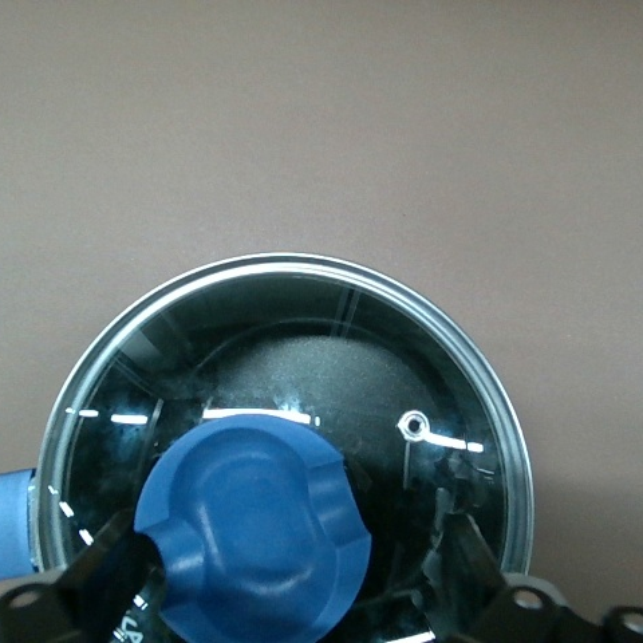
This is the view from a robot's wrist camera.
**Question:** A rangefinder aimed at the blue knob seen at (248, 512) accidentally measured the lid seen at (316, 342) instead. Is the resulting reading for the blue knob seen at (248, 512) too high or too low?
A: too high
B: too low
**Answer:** A

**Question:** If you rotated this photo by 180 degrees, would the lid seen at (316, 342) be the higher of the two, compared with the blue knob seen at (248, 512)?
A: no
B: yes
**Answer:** A

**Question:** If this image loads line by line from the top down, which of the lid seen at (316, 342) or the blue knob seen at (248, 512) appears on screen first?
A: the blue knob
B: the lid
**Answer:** B

